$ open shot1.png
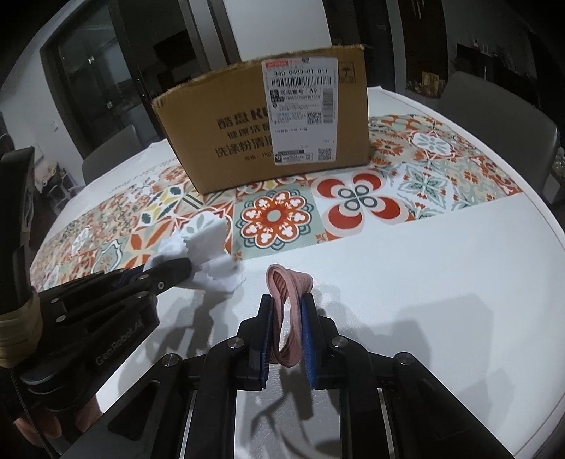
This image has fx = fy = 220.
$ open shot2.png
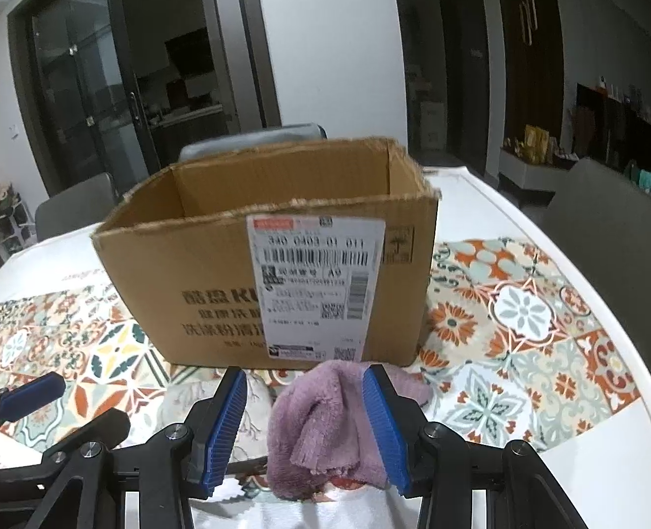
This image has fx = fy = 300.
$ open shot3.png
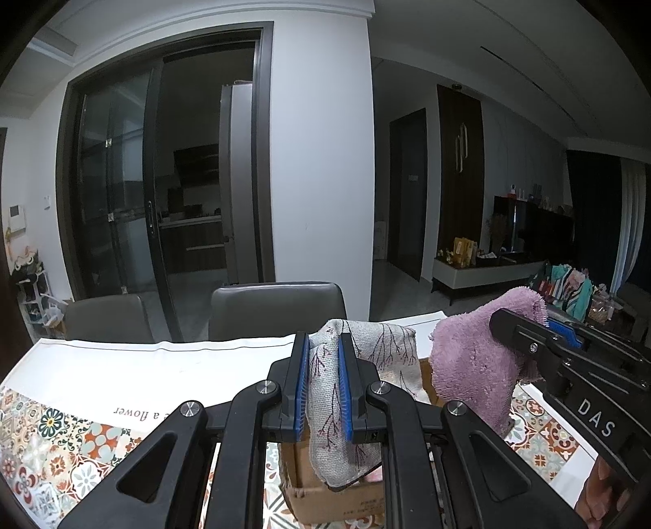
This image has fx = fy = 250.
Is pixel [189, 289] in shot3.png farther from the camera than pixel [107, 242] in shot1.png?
yes
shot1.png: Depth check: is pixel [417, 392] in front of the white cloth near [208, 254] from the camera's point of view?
yes
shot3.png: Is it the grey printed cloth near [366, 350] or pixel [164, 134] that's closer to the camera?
the grey printed cloth near [366, 350]
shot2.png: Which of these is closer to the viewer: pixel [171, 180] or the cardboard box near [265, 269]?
the cardboard box near [265, 269]
